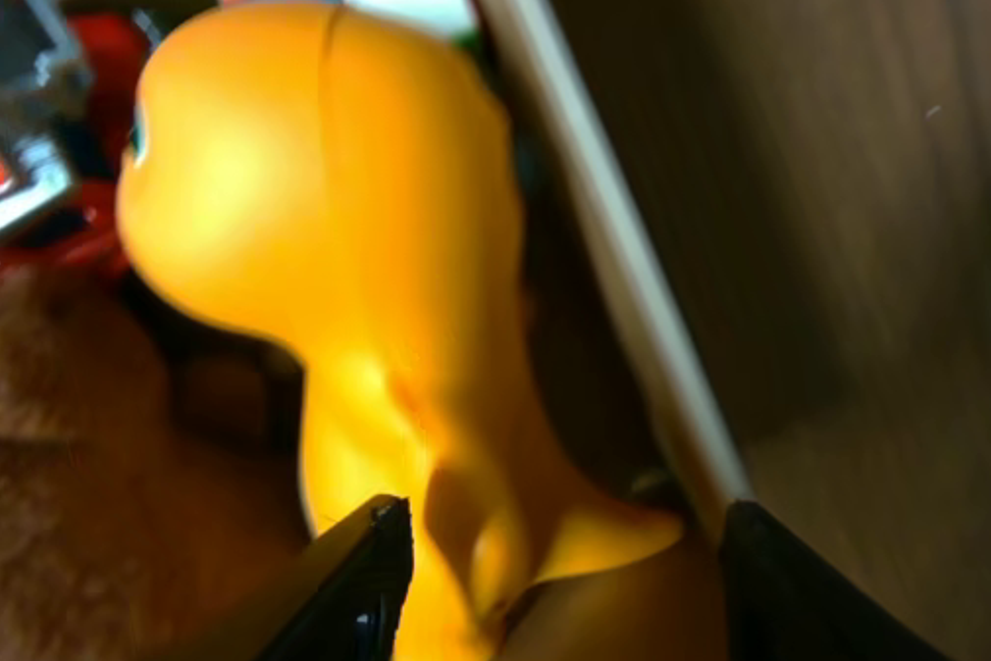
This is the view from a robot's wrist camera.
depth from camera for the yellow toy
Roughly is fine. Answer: approximately 4 inches
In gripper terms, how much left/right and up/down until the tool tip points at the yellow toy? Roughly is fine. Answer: 2 inches left / 2 inches up
